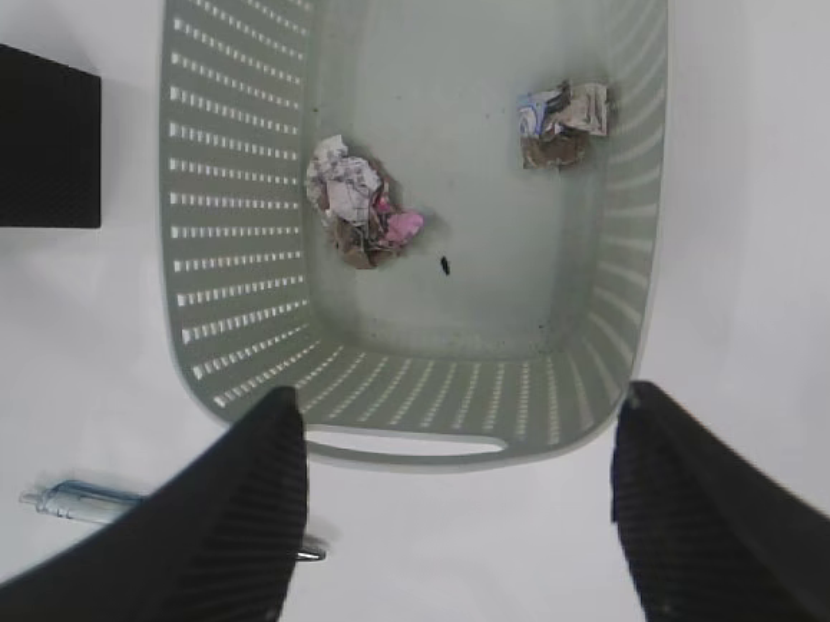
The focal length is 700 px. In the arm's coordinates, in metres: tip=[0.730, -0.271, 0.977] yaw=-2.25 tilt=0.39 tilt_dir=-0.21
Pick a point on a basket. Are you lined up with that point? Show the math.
Basket: pixel (403, 46)
Spot straight below the gripper: (526, 284)
Error right in the picture ≈ -0.054 m
Error up in the picture ≈ 0.103 m
Picture right, in the arm's axes = (cos(yaw), sin(yaw)) = (cos(-2.25), sin(-2.25)) = (-0.628, -0.778)
Picture up, in the arm's axes = (-sin(yaw), cos(yaw)) = (0.778, -0.628)
Move = error right · picture right + error up · picture up = -0.054 · (-0.628, -0.778) + 0.103 · (0.778, -0.628) = (0.114, -0.023) m
New position = tip + move = (0.730, -0.271) + (0.114, -0.023) = (0.844, -0.294) m
Length of the move = √(0.114² + (-0.023)²) = 0.116 m
Lined up (within 0.02 m)? 0.116 ≥ 0.02, so no
